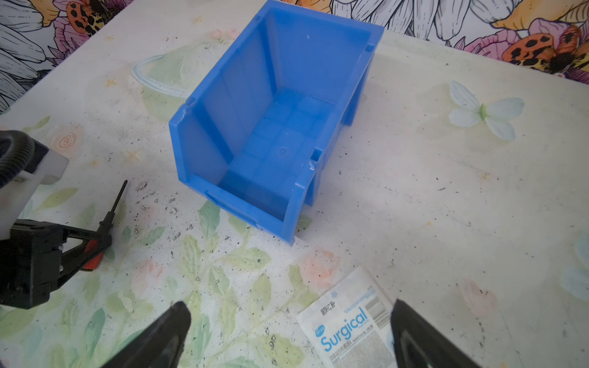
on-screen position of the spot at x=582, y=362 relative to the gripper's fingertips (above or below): below
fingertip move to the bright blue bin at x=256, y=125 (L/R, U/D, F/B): 5 cm to the left; 3 cm up; 28 cm forward
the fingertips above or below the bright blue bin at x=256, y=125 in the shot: below
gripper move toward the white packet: 6 cm to the right; 13 cm down; 8 cm forward
